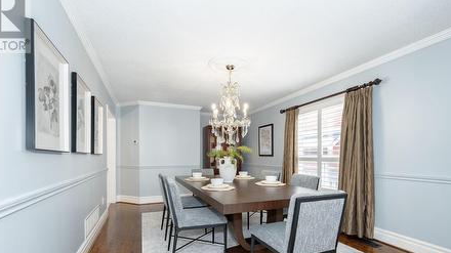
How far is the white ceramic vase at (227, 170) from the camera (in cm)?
292.8
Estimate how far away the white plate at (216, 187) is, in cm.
243.4
